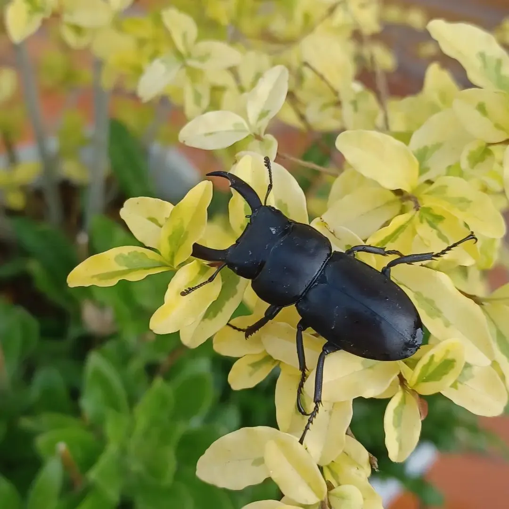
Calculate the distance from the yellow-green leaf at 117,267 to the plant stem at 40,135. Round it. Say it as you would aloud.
twenty-one centimetres
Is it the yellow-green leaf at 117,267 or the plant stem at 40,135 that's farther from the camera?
the plant stem
